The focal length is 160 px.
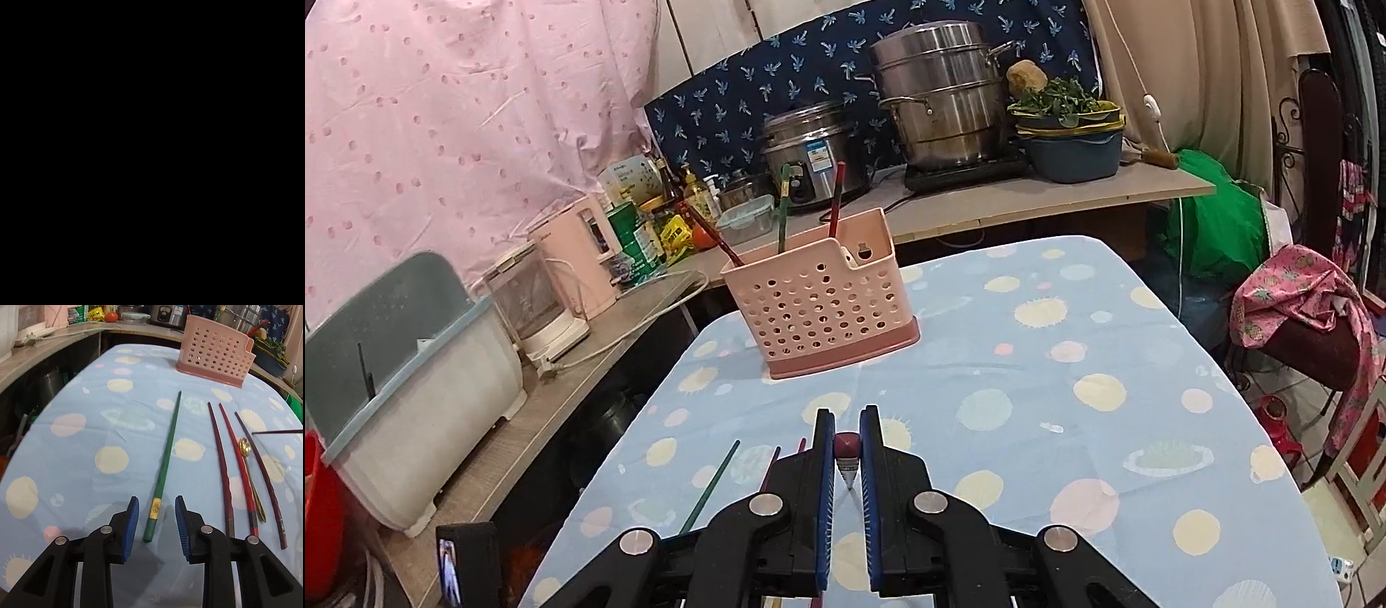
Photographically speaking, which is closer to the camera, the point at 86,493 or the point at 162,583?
the point at 162,583

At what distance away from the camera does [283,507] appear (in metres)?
0.148

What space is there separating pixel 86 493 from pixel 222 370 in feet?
1.229

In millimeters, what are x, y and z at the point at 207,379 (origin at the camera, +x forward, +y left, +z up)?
(322, -132, 185)

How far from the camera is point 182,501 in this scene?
0.362 ft

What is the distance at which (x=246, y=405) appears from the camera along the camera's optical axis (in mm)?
279

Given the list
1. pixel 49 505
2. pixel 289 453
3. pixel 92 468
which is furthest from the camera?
pixel 289 453

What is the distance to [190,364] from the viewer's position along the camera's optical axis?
1.001 feet

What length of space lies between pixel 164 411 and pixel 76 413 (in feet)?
0.412

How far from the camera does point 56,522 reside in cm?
11.1

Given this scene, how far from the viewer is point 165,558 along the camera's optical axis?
0.109 m

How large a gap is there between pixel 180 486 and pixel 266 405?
35.2cm

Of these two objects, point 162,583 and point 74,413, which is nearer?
point 162,583

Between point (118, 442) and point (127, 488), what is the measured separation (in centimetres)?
5.6

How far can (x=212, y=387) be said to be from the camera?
298 mm

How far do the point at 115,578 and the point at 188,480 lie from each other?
0.117m

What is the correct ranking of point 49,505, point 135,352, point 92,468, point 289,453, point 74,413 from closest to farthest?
point 49,505
point 92,468
point 74,413
point 289,453
point 135,352

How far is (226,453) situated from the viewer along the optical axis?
0.187m

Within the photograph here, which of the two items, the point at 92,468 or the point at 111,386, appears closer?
the point at 92,468

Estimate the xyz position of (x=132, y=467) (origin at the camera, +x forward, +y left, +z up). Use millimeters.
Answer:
(156, 19, -11)

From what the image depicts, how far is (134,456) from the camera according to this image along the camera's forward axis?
164mm

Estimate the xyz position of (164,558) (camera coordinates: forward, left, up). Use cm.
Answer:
(10.9, -1.0, -8.4)

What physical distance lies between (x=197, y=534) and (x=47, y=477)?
14.8 centimetres
